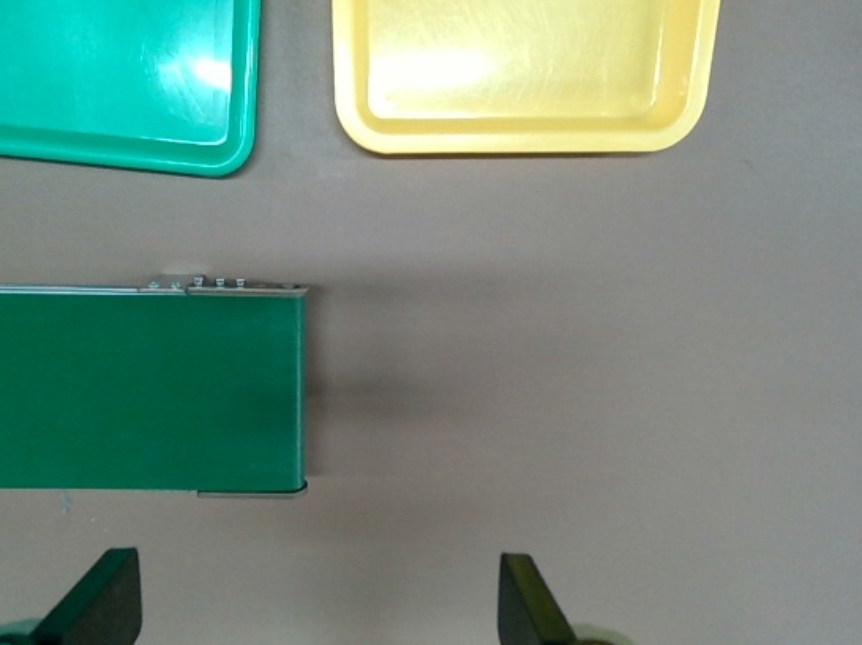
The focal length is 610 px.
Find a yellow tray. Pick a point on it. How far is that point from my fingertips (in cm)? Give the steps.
Where the fingertips would meet: at (325, 568), depth ≈ 16.4 cm
Yellow tray: at (461, 59), depth ≈ 44.4 cm
Forward = object depth - fingertip depth = 44.4 - 16.4 = 28.0 cm
Right of the fingertips ≈ 8.1 cm
Down from the fingertips ≈ -27.0 cm
Total distance = sqrt(forward^2 + right^2 + down^2) = sqrt(28.0^2 + 8.1^2 + (-27.0)^2) = 39.7 cm
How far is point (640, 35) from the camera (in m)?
0.444
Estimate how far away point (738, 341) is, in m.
0.515
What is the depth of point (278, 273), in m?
0.485
